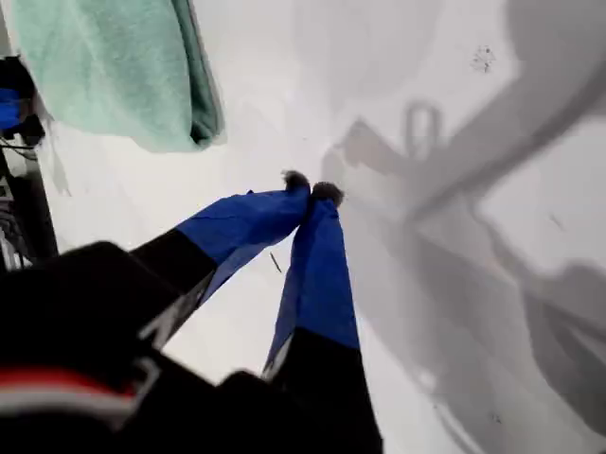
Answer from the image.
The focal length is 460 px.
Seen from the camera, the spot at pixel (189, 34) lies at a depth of 8.4 in.
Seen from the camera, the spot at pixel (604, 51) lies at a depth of 4.2 in.
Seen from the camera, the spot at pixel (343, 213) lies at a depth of 7.3 in.
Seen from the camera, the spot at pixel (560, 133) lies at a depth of 4.7 in.
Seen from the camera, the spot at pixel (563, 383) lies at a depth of 5.5 in.
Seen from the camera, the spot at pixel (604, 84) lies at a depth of 4.3 in.
